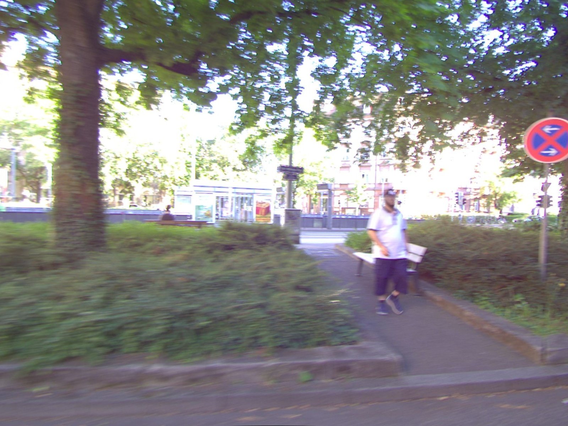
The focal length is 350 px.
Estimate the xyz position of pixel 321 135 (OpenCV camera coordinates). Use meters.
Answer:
(1.04, -2.08, 9.83)

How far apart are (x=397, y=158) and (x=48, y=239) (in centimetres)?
1317

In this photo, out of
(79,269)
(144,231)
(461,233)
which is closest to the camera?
(79,269)

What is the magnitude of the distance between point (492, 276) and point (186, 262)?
4.56 metres

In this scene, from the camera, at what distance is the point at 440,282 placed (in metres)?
6.10

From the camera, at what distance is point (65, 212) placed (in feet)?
17.0

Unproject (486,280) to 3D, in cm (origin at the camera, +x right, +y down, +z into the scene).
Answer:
(307, 99, 538)

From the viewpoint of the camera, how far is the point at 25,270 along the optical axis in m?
4.64

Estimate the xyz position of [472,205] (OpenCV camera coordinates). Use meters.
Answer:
(31.89, -1.16, 60.01)

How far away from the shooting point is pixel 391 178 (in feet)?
175

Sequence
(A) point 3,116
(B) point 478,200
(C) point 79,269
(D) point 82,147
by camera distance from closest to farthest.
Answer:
(C) point 79,269 → (D) point 82,147 → (A) point 3,116 → (B) point 478,200

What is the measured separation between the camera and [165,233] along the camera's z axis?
323 inches

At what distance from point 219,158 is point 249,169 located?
593cm

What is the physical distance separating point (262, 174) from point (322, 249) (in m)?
33.9

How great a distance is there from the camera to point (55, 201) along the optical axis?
5206 millimetres

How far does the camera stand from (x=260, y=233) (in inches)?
280

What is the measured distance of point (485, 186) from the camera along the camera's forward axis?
55871 mm

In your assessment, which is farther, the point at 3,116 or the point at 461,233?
the point at 3,116

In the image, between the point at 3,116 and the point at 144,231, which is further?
the point at 3,116

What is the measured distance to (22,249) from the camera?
4.93 metres

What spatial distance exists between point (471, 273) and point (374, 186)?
50931 mm

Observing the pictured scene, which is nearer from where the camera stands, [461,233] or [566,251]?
[566,251]

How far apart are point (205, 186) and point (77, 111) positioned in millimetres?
16349
